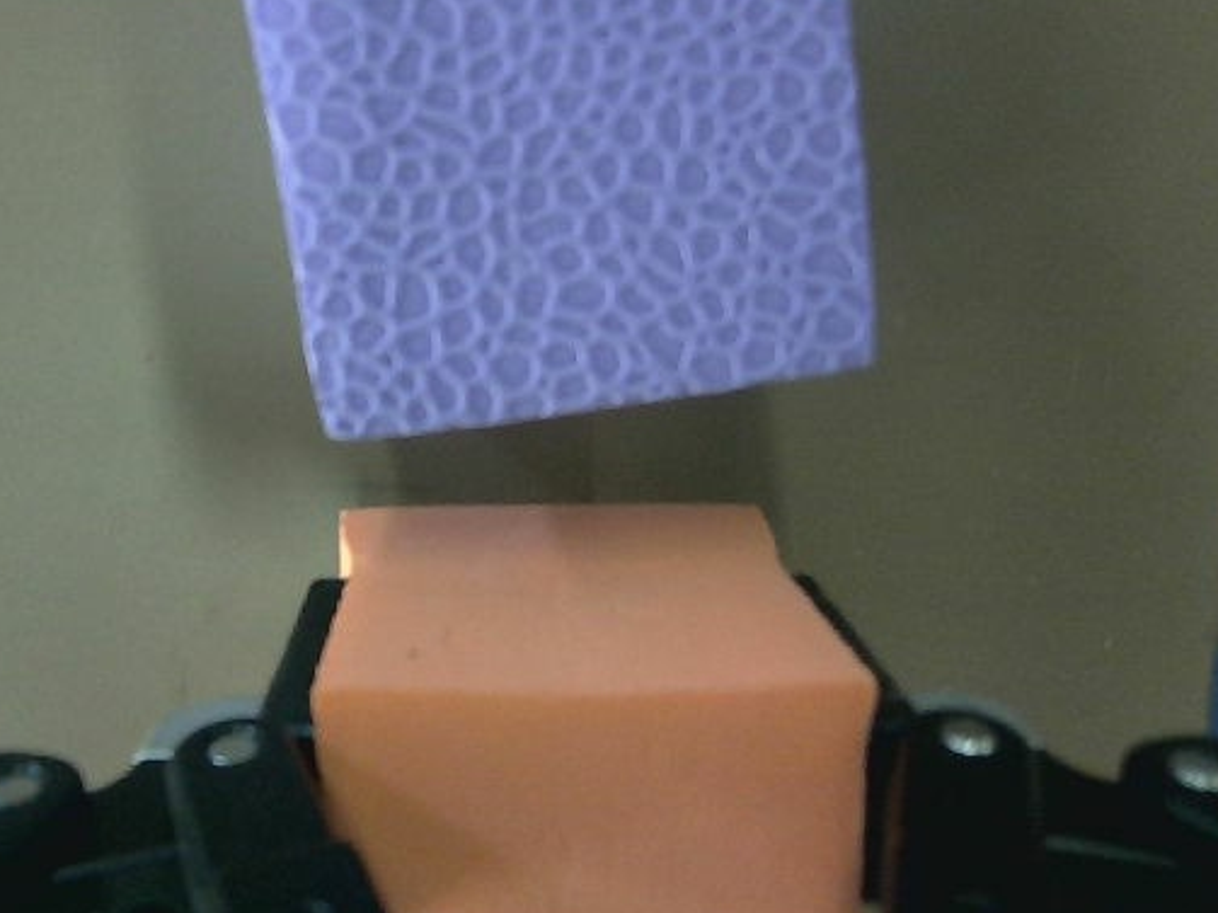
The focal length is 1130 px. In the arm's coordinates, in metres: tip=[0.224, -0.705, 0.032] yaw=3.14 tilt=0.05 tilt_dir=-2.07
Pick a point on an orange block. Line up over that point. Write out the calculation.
Orange block: pixel (592, 722)
Where the gripper would land: (566, 632)
Gap right in the image ≈ -0.001 m
Gap up in the image ≈ 0.010 m (as if seen from straight overhead; perspective puts the point's pixel below the landing spot)
Image right, in the arm's axes = (cos(yaw), sin(yaw)) = (cos(3.14), sin(3.14)) = (-1.000, 0.002)
Image up, in the arm's axes = (-sin(yaw), cos(yaw)) = (-0.002, -1.000)
Move = gap right × image right + gap up × image up = -0.001 × (-1.000, 0.002) + 0.010 × (-0.002, -1.000) = (0.001, -0.010) m
Goal = tip + move = (0.224, -0.705) + (0.001, -0.010) = (0.225, -0.715) m
Length of the move = √(0.001² + (-0.010)²) = 0.010 m
Lined up before the move (within 0.02 m)? 0.010 < 0.02, so yes
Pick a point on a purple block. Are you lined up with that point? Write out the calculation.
Purple block: pixel (553, 35)
Where the gripper would land: (566, 632)
Gap right in the image ≈ -0.004 m
Gap up in the image ≈ 0.077 m
Image right, in the arm's axes = (cos(yaw), sin(yaw)) = (cos(3.14), sin(3.14)) = (-1.000, 0.002)
Image up, in the arm's axes = (-sin(yaw), cos(yaw)) = (-0.002, -1.000)
Move = gap right × image right + gap up × image up = -0.004 × (-1.000, 0.002) + 0.077 × (-0.002, -1.000) = (0.004, -0.077) m
Goal = tip + move = (0.224, -0.705) + (0.004, -0.077) = (0.228, -0.782) m
Length of the move = √(0.004² + (-0.077)²) = 0.077 m
Lined up (within 0.02 m)? 0.077 ≥ 0.02, so no
